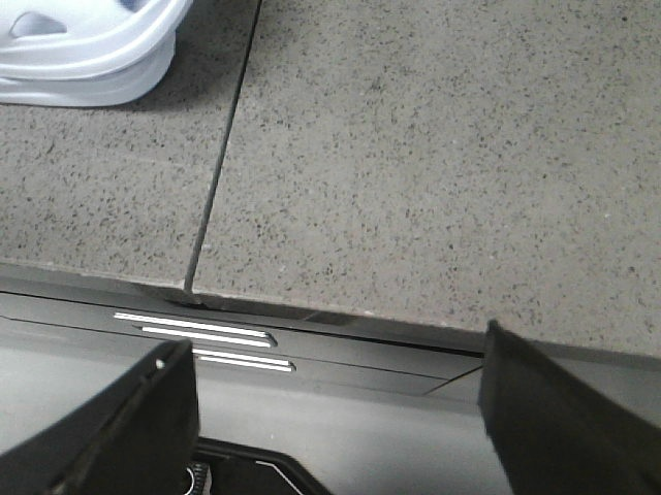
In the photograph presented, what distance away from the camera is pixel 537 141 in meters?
0.300

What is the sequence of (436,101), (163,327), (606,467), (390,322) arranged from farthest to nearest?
(163,327) → (436,101) → (390,322) → (606,467)

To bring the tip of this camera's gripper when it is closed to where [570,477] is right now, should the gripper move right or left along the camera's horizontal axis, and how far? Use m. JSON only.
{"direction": "right", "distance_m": 0.034}

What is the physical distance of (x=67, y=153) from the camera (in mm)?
305

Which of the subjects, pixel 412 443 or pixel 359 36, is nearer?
pixel 359 36

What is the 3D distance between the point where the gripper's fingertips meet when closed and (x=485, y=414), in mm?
33

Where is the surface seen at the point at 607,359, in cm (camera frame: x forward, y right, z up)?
(27.3, 14.9, -6.6)

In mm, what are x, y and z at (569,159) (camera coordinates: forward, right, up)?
(295, 140, 44)

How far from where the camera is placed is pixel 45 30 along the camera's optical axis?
0.256m

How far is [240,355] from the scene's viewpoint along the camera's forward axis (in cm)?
75.5

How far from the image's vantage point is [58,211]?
11.47 inches

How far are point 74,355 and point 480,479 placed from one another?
2.833 feet

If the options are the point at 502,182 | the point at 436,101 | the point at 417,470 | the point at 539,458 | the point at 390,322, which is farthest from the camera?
the point at 417,470

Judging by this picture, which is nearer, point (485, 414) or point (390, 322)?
point (485, 414)

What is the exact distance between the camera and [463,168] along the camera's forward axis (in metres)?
0.295

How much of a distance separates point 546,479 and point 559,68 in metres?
0.293

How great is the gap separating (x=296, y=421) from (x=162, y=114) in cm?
81.8

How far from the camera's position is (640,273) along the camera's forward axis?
27.0 centimetres

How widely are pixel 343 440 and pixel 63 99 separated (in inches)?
33.45

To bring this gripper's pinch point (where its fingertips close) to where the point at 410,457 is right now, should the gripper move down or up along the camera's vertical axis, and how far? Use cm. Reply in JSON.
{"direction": "down", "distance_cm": 38.9}

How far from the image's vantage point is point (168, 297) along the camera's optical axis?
0.300 m

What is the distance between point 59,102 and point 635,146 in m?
0.341

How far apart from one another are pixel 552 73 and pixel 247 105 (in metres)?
0.189

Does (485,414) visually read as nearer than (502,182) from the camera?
Yes

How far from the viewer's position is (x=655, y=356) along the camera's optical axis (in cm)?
25.6

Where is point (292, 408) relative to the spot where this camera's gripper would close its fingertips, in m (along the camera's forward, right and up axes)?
(0.894, -0.071, -0.312)

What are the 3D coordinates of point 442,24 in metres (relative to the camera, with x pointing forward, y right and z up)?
(0.333, 0.075, 0.137)
